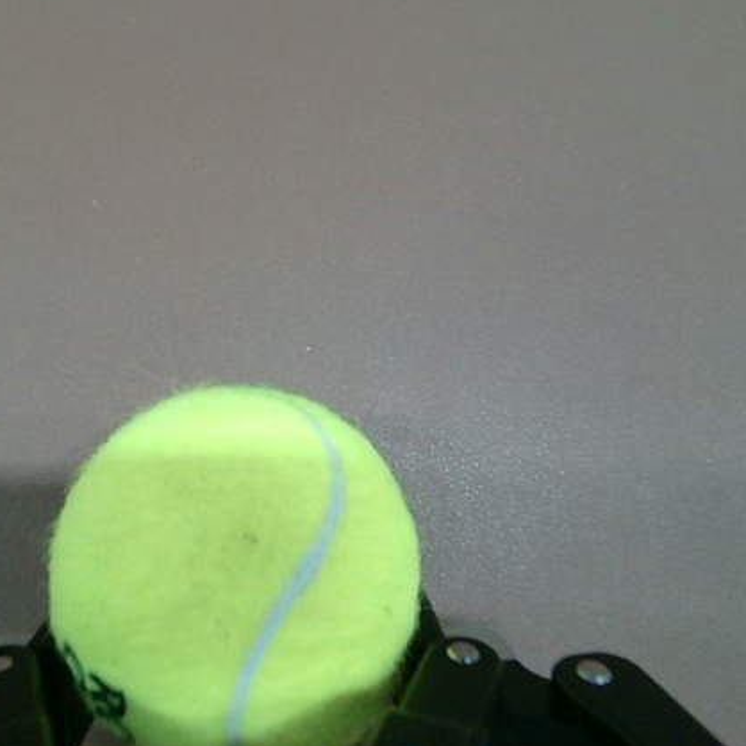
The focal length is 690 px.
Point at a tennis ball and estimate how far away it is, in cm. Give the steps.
Position in the image: (234, 547)
Endpoints: (50, 579), (418, 579)
Size in pixels = 418 − 50 = 368 px
Actual size ≈ 5.8 cm
Distance from the camera = focal length × actual size ÷ size in pixels = 690 × 5.8 ÷ 368 = 10.9 cm
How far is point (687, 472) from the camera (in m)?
0.169
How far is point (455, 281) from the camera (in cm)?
17.8
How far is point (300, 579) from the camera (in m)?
0.099
